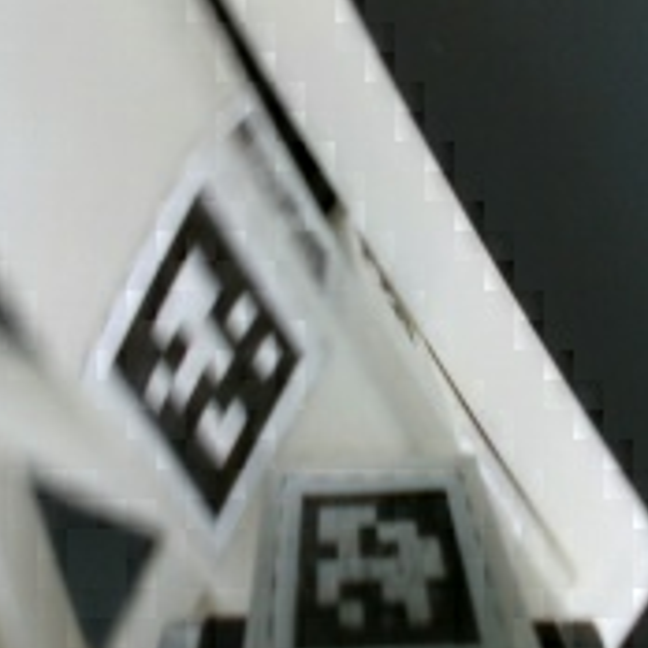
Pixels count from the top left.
(1) Which is closer: pixel (109, 76), pixel (504, 441)?
A: pixel (504, 441) B: pixel (109, 76)
Solution: B
(2) What's the camera depth reading for pixel (61, 202)?
A: 51 millimeters B: 98 millimeters
Solution: B
(3) Estimate the camera's range to pixel (13, 206).
A: 159 millimeters B: 98 millimeters C: 61 millimeters D: 37 millimeters
Solution: B
